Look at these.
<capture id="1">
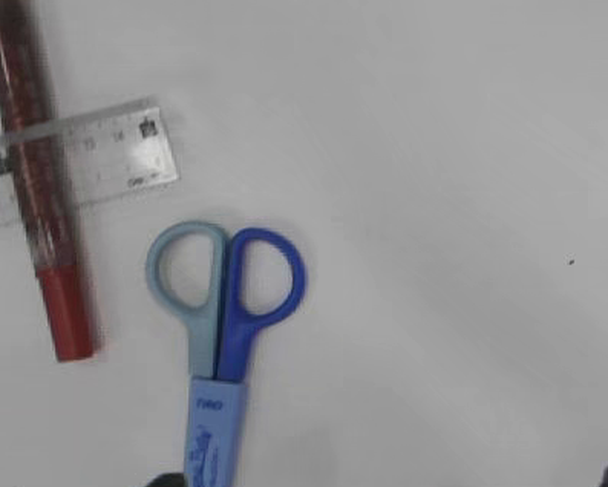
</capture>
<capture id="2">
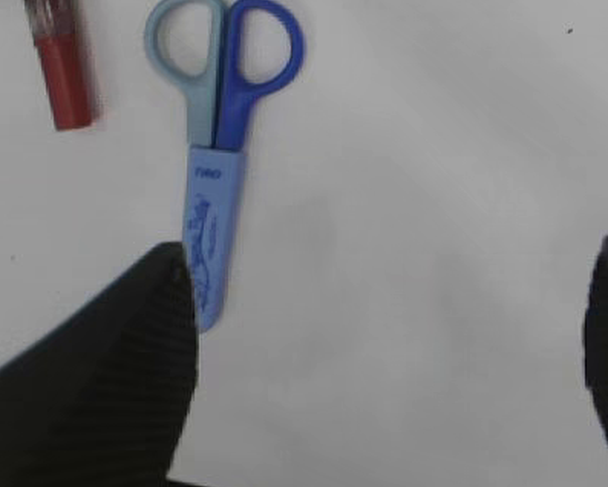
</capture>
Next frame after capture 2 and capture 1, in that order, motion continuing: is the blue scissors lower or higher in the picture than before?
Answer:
Lower
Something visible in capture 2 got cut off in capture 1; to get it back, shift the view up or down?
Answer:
Down
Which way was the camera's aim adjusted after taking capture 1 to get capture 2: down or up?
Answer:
Down
